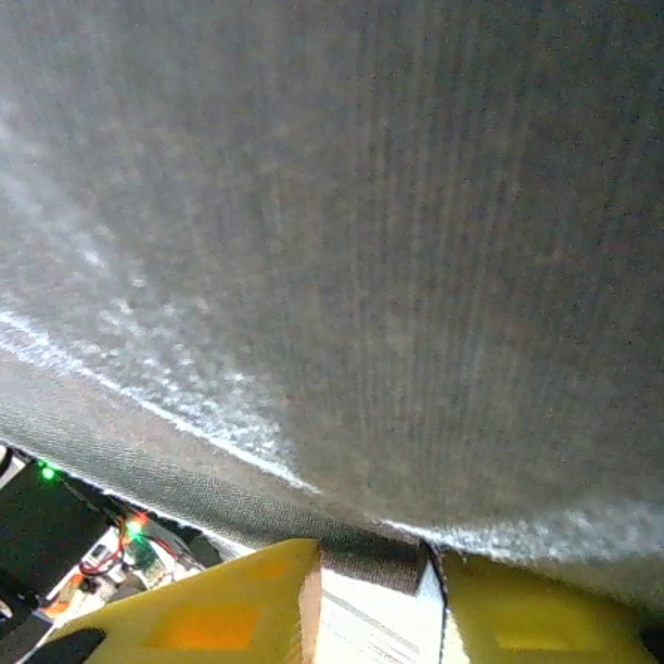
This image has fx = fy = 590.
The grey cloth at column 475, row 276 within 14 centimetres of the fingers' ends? yes
